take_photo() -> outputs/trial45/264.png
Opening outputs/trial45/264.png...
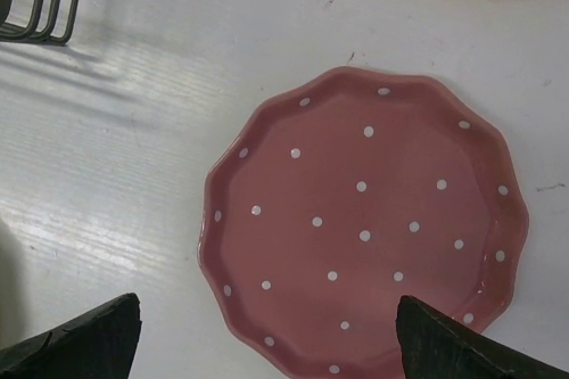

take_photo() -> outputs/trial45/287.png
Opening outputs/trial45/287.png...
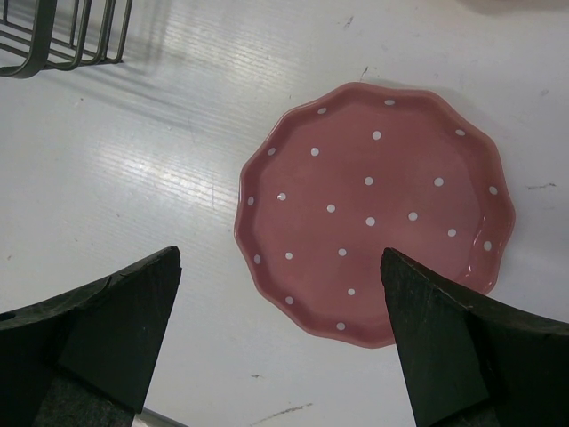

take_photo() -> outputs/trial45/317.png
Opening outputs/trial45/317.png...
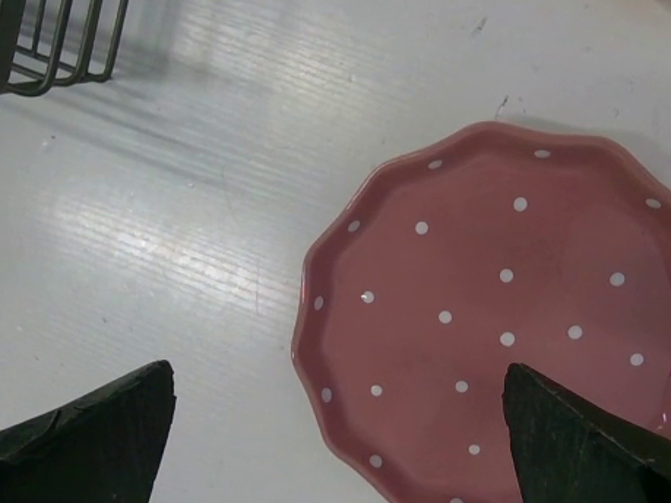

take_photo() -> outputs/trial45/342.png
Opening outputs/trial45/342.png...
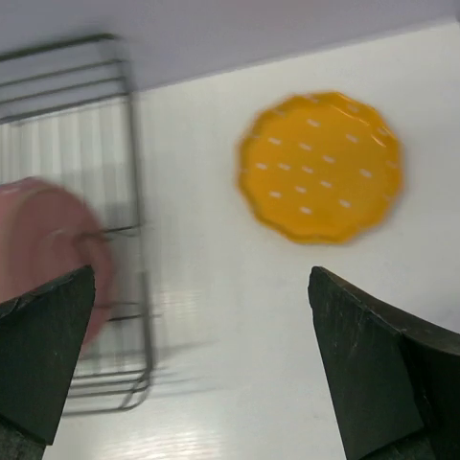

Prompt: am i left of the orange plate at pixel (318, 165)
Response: yes

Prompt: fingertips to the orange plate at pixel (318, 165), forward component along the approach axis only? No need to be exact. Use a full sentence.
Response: The axial distance from the jaws to the orange plate at pixel (318, 165) is 11 in.

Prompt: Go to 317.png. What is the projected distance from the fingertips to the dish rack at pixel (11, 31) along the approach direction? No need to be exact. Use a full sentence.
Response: Moving straight along its axis, the tool tip reaches the level of the dish rack at pixel (11, 31) after 4 in.

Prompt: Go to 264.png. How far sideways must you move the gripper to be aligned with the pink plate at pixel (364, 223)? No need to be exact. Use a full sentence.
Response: To line the gripper up with the pink plate at pixel (364, 223), it needs to move 2 in to the right.

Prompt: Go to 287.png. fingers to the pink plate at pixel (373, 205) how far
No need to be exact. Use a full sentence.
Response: The pink plate at pixel (373, 205) is located 5 in from the end effector's fingertips.

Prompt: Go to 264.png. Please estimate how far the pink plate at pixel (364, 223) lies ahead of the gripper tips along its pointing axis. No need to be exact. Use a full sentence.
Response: Along the tool axis, the pink plate at pixel (364, 223) sits beyond the tool tip by 4 in.

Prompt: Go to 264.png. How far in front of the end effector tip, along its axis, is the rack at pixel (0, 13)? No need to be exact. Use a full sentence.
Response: Moving straight along its axis, the tool tip reaches the level of the rack at pixel (0, 13) after 4 in.

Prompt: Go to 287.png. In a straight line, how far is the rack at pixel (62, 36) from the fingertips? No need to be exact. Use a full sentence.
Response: The distance separating the rack at pixel (62, 36) from the fingertips is 11 in.

